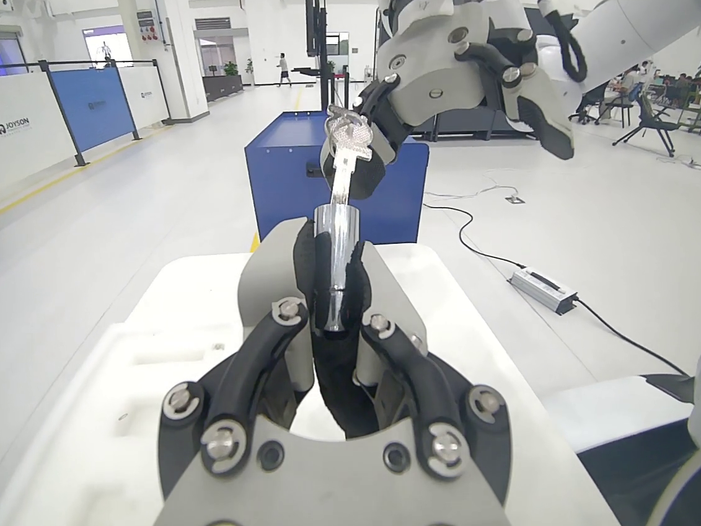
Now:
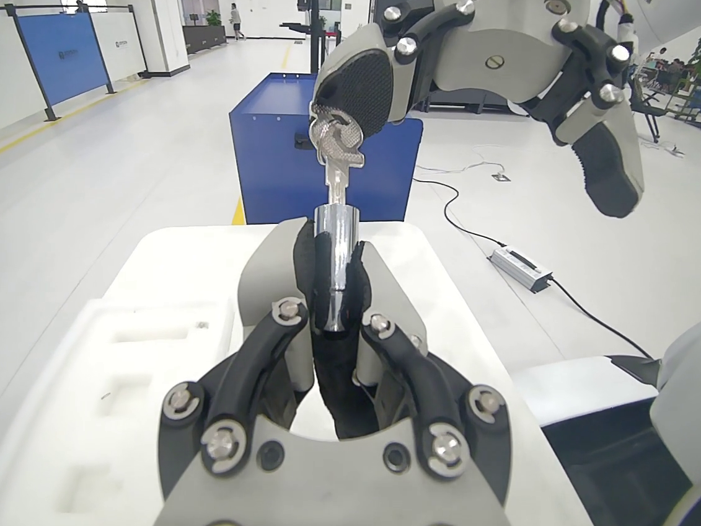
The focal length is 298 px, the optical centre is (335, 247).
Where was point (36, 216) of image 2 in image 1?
[63, 254]
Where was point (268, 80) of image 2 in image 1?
[281, 119]
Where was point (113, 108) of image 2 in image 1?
[138, 153]
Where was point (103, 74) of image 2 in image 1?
[130, 122]
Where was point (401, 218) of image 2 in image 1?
[413, 239]
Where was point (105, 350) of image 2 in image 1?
[124, 372]
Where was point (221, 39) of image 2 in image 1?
[238, 87]
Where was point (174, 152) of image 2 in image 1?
[194, 190]
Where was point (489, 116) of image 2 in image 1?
[498, 142]
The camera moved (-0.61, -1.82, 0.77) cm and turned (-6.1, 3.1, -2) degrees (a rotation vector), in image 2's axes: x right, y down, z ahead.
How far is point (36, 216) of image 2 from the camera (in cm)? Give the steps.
Same point in image 1: (63, 254)
Lens distortion: too large to triangulate
Estimated depth ~ 168.3 cm
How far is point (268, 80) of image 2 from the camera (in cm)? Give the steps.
Same point in image 1: (281, 119)
Lens distortion: small
Without the rotation = (281, 119) rotated by (6.1, -3.1, 2) degrees = (266, 75)
Parallax in y = 75 - 80 = -5 px, too small to triangulate
Estimated depth ~ 101.1 cm
